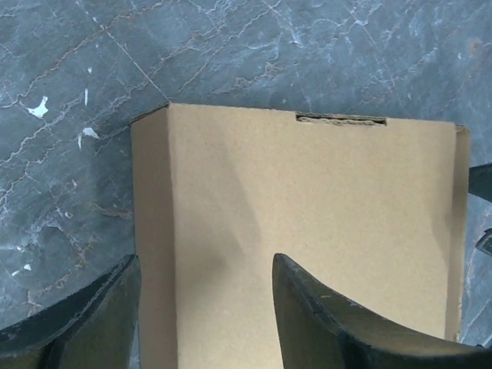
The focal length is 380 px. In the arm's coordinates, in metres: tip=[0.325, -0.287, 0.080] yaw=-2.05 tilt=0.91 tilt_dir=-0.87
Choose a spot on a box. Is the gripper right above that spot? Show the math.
Box: pixel (332, 190)
Spot straight below the gripper: (197, 258)
Gap right in the image: about 0.072 m
Gap up in the image: about 0.027 m
Image right, in the arm's axes = (cos(yaw), sin(yaw)) = (cos(-2.05), sin(-2.05)) = (-0.461, -0.887)
Image up, in the arm's axes = (-sin(yaw), cos(yaw)) = (0.887, -0.461)
Move = gap right * image right + gap up * image up = 0.072 * (-0.461, -0.887) + 0.027 * (0.887, -0.461) = (-0.009, -0.076) m
Target = tip + move = (0.325, -0.287) + (-0.009, -0.076) = (0.316, -0.363) m
Length of the move = sqrt((-0.009)^2 + (-0.076)^2) = 0.077 m
Lined up (within 0.02 m)? 0.077 >= 0.02, so no
